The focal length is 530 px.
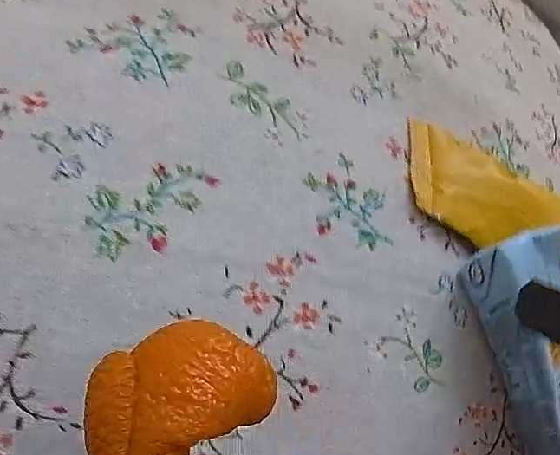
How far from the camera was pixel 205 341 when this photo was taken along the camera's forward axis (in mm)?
113

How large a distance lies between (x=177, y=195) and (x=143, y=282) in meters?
0.04

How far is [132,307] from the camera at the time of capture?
171 mm

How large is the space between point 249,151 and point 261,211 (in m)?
0.03

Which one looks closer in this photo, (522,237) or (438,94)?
(522,237)

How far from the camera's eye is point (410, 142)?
0.26 meters

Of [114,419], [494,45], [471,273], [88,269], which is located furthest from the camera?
[494,45]

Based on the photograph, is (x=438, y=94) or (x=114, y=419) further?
(x=438, y=94)

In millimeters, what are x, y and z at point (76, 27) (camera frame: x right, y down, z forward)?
(-83, -93, 216)

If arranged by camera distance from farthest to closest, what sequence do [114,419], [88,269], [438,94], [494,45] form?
[494,45], [438,94], [88,269], [114,419]

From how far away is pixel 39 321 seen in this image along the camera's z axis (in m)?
0.16

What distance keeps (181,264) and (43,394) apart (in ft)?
0.21

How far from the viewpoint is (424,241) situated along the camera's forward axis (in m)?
0.24

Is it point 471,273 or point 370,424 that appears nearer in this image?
point 370,424

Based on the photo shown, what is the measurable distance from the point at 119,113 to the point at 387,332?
0.14m

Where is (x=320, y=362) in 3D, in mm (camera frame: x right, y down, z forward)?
(15, 48, 191)

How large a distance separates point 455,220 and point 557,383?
0.281ft

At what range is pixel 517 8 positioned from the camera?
0.41 meters

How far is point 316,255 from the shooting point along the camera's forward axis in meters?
0.21

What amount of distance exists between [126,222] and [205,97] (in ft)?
0.23

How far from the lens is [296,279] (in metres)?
0.20

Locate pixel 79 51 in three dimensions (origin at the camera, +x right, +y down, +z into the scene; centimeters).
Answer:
(-7.9, -7.9, 21.0)

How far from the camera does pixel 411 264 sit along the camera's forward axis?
0.23 meters
